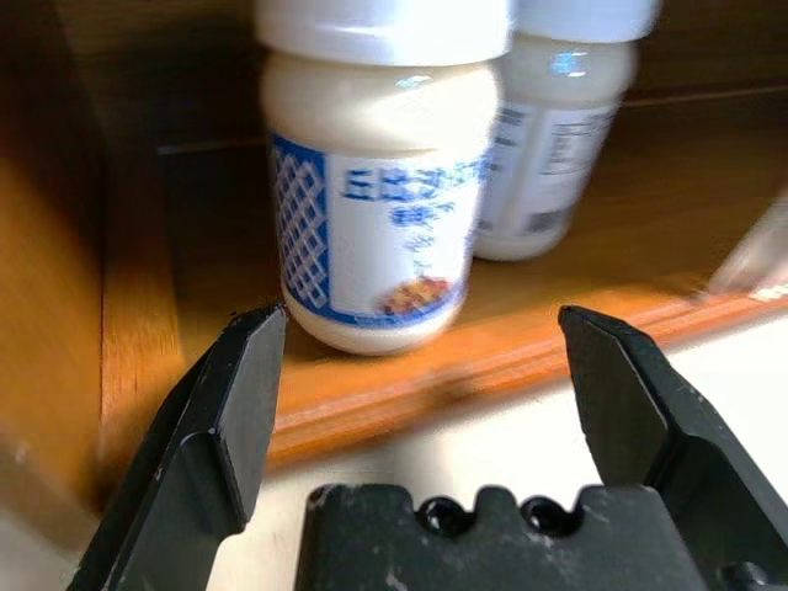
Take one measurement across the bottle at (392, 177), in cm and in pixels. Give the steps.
Physical size ≈ 5.1 cm
Endpoints: (273, 177), (482, 177)
Size in the image = 482 - 273 = 209 px
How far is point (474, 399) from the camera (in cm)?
13.7
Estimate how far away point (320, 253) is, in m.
0.12
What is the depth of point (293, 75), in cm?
9.9
